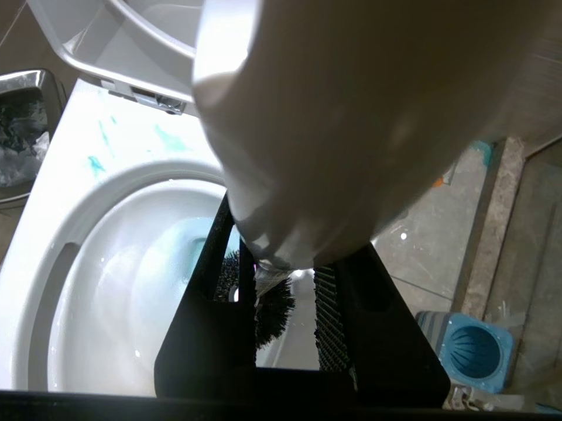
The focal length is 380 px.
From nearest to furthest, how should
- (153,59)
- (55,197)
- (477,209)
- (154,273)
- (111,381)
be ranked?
(153,59)
(55,197)
(111,381)
(154,273)
(477,209)

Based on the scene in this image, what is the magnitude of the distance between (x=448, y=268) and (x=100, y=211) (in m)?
0.683

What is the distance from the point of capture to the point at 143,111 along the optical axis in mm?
439

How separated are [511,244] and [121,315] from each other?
734 mm

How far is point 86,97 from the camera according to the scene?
440mm

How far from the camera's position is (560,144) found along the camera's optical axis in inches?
28.79

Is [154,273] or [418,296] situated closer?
[154,273]

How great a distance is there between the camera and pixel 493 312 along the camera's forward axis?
72.9 centimetres

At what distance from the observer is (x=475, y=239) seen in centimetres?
80.5

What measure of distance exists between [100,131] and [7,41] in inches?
16.10

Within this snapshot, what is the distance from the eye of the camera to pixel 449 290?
0.802 metres

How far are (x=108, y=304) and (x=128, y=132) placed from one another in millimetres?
241

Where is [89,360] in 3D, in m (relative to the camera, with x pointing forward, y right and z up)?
(0.466, -0.249, -0.195)

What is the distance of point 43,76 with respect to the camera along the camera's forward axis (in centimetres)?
58.1

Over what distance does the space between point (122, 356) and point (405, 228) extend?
0.609m

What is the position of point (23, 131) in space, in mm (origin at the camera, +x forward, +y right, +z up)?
(640, -466, 143)

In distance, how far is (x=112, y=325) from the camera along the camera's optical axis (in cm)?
50.4

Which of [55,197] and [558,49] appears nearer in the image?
[55,197]

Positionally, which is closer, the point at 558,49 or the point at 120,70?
the point at 120,70

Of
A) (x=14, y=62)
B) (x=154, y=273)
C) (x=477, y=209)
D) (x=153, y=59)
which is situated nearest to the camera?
(x=153, y=59)

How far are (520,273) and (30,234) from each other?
822 millimetres

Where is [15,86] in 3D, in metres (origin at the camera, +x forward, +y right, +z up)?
(0.581, -0.438, 0.205)

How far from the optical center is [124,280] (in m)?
0.518
